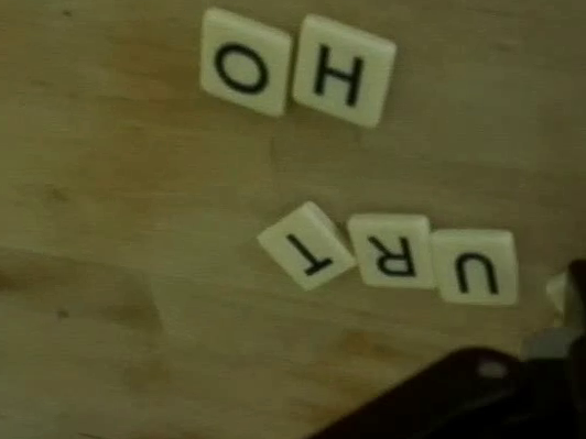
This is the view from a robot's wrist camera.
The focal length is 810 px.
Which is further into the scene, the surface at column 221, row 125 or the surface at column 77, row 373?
surface at column 77, row 373
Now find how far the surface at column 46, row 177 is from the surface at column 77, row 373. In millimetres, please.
75
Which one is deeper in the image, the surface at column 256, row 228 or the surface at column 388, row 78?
surface at column 256, row 228
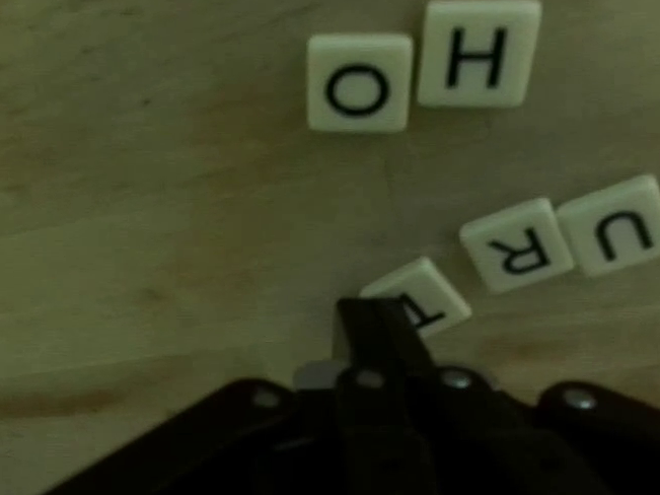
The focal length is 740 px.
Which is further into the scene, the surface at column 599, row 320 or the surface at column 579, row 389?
surface at column 599, row 320
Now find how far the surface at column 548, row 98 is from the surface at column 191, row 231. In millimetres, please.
79
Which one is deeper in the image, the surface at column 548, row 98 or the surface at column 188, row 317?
surface at column 188, row 317
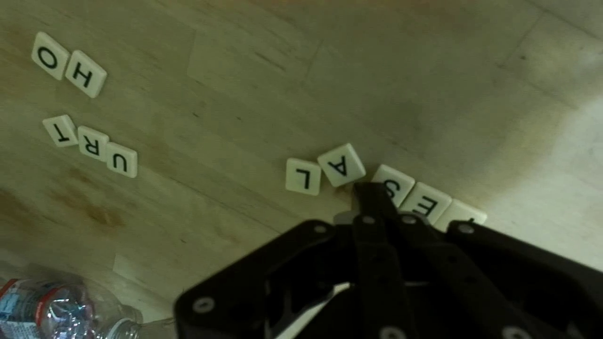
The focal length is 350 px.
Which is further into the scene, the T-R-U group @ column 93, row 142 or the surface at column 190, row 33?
T-R-U group @ column 93, row 142
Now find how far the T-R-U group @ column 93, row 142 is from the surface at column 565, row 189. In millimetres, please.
250
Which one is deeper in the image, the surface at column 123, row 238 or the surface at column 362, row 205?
surface at column 123, row 238
